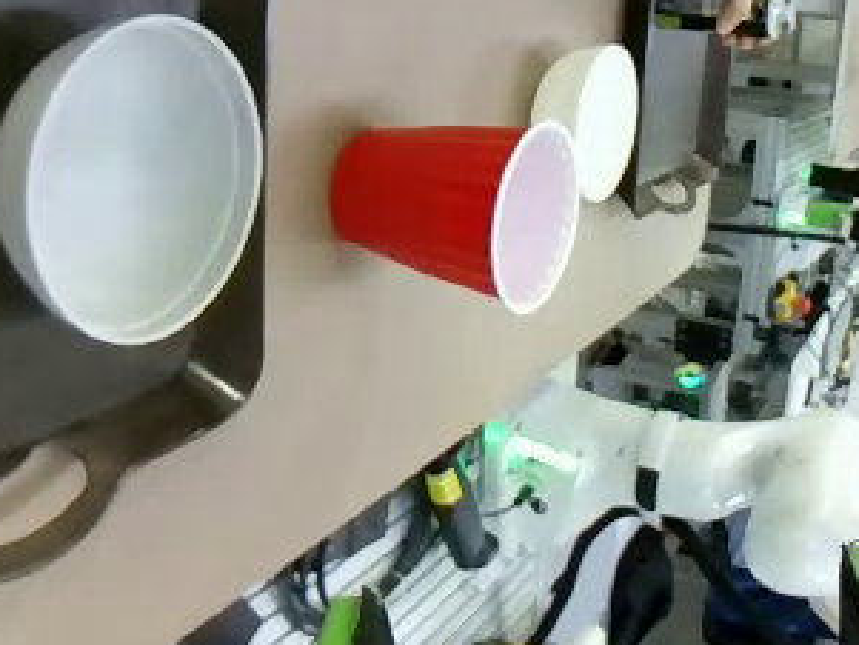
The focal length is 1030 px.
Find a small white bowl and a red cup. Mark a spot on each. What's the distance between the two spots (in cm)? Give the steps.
Small white bowl: at (589, 87), depth ~ 70.2 cm
Red cup: at (469, 206), depth ~ 48.3 cm
Offset in the image plane ~ 10.2 cm
Depth offset = 70.2 - 48.3 = 21.9 cm
Distance = sqrt(offset in the image plane**2 + depth offset**2) = sqrt(10.2**2 + 21.9**2) = 24.2 cm
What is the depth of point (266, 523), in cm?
51.9
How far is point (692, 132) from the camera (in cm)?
113.1
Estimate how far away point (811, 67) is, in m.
2.536
